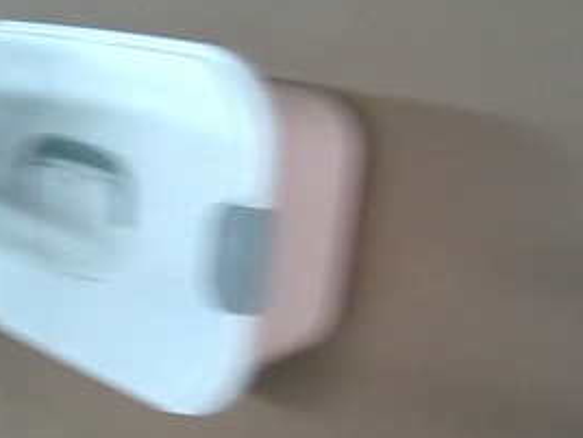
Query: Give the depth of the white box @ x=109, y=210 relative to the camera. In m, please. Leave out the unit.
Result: 0.583
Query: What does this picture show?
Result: A blurry view of a pink container with a white lid and grey clips, sitting on a plain brown surface.
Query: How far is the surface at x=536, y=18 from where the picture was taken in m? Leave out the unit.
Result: 0.551
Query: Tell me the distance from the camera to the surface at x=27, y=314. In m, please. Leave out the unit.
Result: 0.655
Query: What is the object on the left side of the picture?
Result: A lidded container
